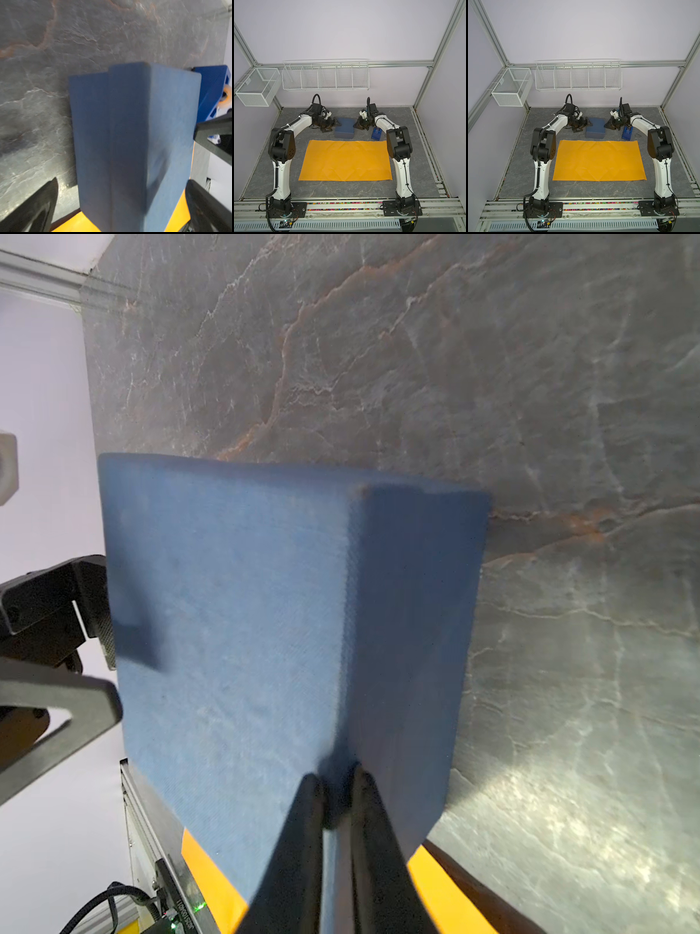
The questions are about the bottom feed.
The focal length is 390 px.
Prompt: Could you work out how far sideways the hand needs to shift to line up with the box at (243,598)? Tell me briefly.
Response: Roughly 2.3 centimeters left.

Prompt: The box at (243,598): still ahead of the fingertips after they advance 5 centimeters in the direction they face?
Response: no

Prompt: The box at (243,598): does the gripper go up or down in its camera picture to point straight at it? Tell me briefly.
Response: Up from the camera's view.

